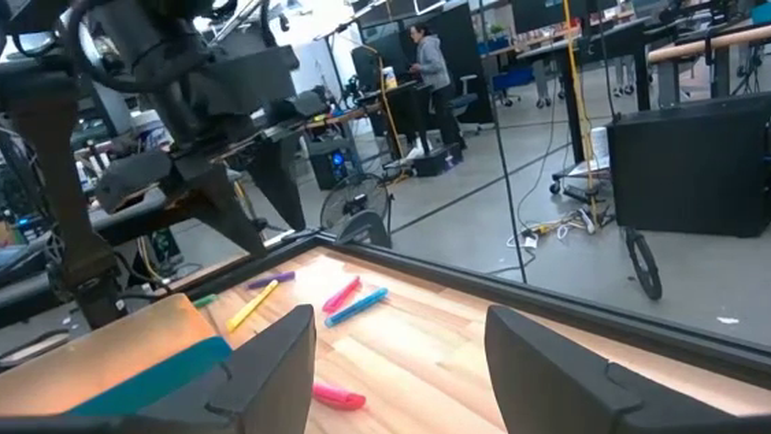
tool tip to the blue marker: 44 cm
